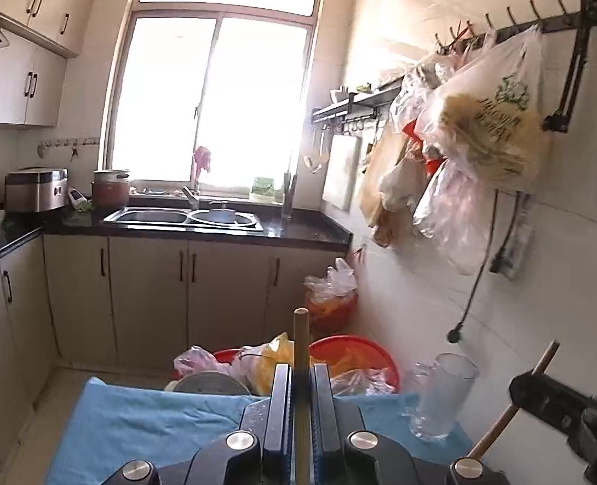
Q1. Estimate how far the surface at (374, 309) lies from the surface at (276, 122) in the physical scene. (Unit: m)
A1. Around 1.28 meters, point to point.

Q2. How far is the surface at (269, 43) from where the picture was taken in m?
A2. Depth: 1.80 meters.

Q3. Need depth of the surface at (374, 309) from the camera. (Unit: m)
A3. 1.21 meters from the camera.

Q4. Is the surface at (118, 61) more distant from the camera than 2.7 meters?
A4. no

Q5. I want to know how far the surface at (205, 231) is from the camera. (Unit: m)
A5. It's 1.39 meters away.

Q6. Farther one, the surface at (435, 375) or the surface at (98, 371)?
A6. The surface at (98, 371).

